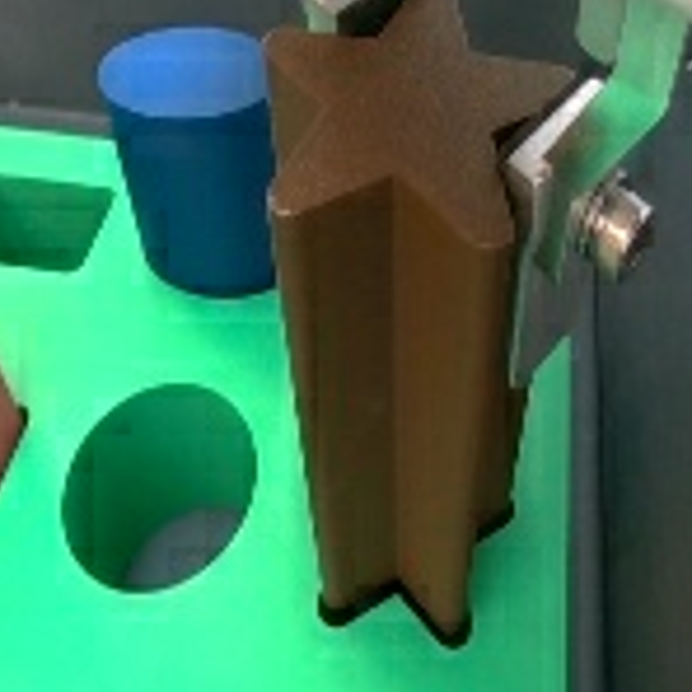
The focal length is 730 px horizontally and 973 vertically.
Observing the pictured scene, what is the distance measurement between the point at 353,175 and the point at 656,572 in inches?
5.99

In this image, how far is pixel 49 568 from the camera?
19.5 cm

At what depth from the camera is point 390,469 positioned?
0.531 ft

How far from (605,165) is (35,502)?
166 millimetres

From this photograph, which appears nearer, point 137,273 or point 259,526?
point 259,526

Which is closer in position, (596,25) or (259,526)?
(596,25)

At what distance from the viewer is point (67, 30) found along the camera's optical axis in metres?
0.372

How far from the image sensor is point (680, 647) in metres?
0.198

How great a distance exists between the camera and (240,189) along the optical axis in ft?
0.729

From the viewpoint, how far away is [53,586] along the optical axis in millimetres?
192

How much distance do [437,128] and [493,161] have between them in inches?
0.46

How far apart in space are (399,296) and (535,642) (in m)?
0.084

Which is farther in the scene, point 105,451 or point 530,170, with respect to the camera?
point 105,451

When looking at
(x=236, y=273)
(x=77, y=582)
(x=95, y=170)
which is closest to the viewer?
(x=77, y=582)

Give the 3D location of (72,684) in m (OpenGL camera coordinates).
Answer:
(-0.065, -0.061, -0.178)

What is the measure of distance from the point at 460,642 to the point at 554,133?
0.336ft

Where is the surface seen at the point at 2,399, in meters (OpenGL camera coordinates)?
(-0.094, -0.011, -0.210)

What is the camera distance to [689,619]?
19.9 cm

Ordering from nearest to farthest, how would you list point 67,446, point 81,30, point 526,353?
point 526,353
point 67,446
point 81,30

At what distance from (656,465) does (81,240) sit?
220 millimetres

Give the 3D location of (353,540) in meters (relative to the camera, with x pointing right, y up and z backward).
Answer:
(0.002, -0.034, -0.170)

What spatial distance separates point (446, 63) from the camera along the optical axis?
139 millimetres

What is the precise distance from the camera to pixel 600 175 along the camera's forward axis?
0.365ft
